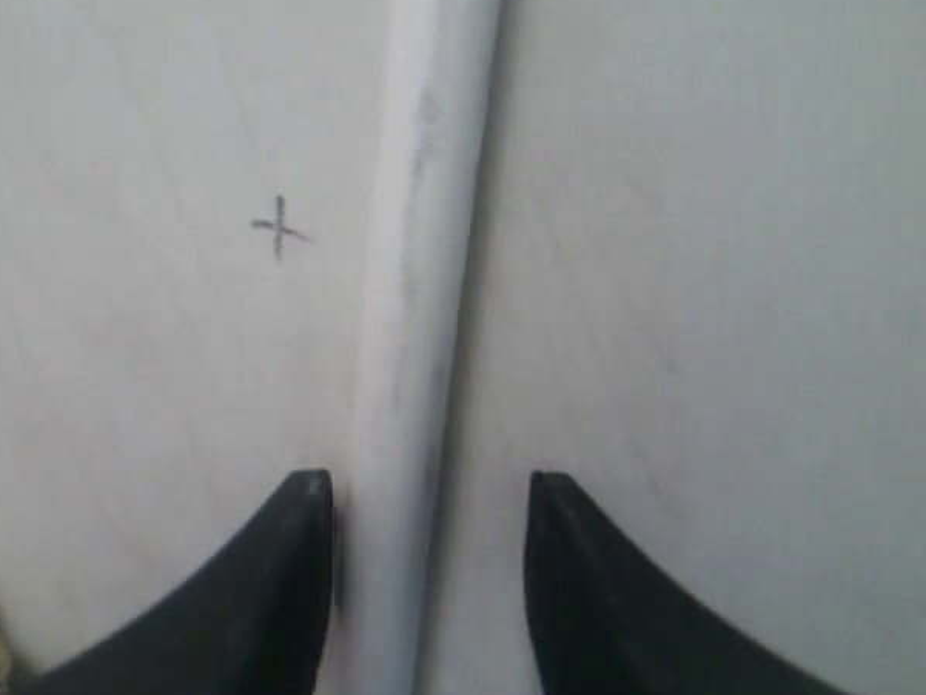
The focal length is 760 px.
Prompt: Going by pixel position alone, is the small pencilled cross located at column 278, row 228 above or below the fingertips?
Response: Above.

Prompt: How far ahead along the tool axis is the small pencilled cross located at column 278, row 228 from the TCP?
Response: Around 1.1 cm.

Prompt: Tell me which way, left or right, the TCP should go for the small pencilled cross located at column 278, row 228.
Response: Left.

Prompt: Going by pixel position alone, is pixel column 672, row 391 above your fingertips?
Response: Yes.

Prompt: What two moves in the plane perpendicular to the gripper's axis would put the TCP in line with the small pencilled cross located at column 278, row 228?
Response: 2.5 cm left; 4.5 cm up.

